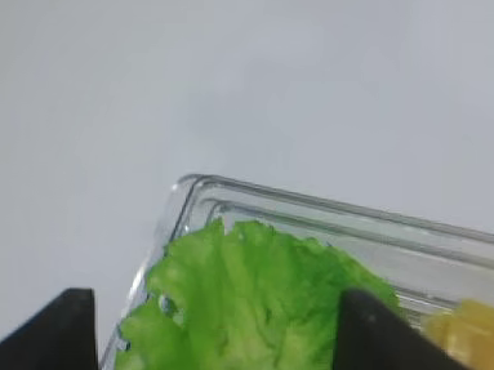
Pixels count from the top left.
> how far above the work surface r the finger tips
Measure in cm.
To bring its tips level with the work surface, the hand must descend 17.8 cm.
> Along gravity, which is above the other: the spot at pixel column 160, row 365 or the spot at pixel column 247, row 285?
Of the spot at pixel column 160, row 365 and the spot at pixel column 247, row 285, the spot at pixel column 160, row 365 is higher.
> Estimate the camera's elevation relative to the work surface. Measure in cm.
The lens's height over the work surface is 29.3 cm.
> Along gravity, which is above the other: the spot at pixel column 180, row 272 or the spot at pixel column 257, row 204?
The one that's higher is the spot at pixel column 180, row 272.
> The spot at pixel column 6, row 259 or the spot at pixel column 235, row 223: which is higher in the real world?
Of the spot at pixel column 6, row 259 and the spot at pixel column 235, row 223, the spot at pixel column 235, row 223 is higher.
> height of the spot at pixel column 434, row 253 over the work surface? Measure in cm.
Relative to the work surface, the height of the spot at pixel column 434, row 253 is 2.0 cm.
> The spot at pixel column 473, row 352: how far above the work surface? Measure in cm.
The spot at pixel column 473, row 352 is 3.3 cm above the work surface.
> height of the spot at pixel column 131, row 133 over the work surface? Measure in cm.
Relative to the work surface, the height of the spot at pixel column 131, row 133 is 0.0 cm.
